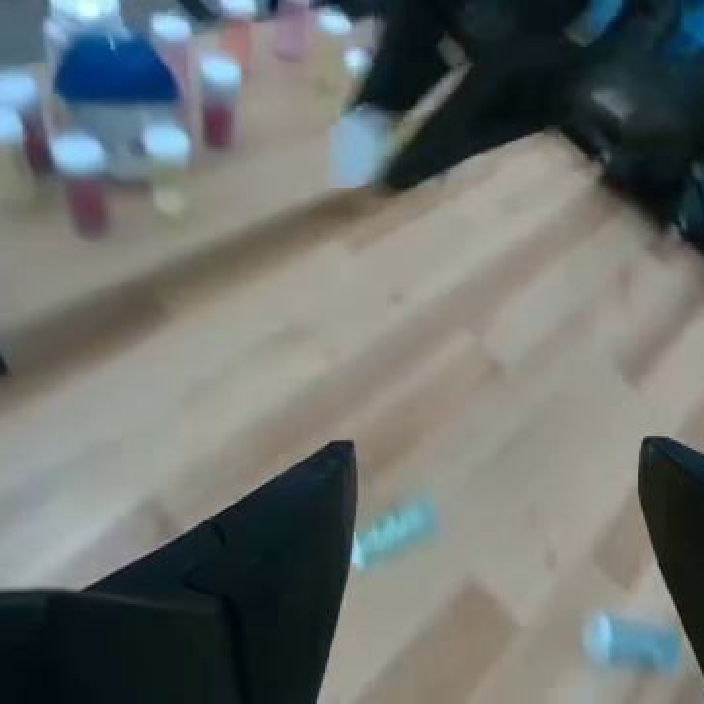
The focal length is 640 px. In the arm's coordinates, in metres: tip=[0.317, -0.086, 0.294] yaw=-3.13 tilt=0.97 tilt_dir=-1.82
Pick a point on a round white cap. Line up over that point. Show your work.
Round white cap: pixel (167, 139)
Where the gripper would land: (267, 674)
Offset right in the picture ≈ -0.116 m
Offset up in the picture ≈ 0.279 m
Picture right, in the arm's axes = (cos(yaw), sin(yaw)) = (cos(-3.13), sin(-3.13)) = (-1.000, -0.012)
Picture up, in the arm's axes = (-sin(yaw), cos(yaw)) = (0.012, -1.000)
Move = offset right × picture right + offset up × picture up = -0.116 × (-1.000, -0.012) + 0.279 × (0.012, -1.000) = (0.119, -0.278) m
Target = tip + move = (0.317, -0.086) + (0.119, -0.278) = (0.436, -0.364) m
Length of the move = √(0.119² + (-0.278)²) = 0.302 m
Lined up before moving (within 0.02 m)? 0.302 ≥ 0.02, so no
